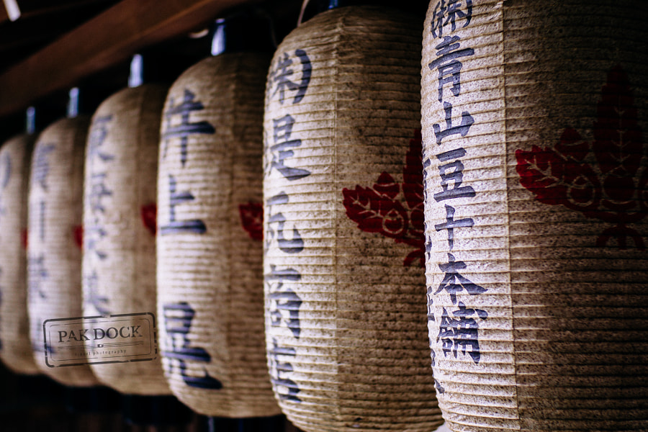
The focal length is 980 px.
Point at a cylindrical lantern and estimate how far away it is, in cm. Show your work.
Position in the image: (214, 236)
Edges: (214, 415), (217, 26)
Apparent size = sqrt((217 - 214)^2 + (415 - 26)^2) = 389 px
True size: about 58.0 cm
Distance = focal length * true size / apparent size = 980 * 58.0 / 389 = 146.1 cm
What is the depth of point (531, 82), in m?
1.052
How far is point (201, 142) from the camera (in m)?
1.477
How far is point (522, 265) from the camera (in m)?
1.035
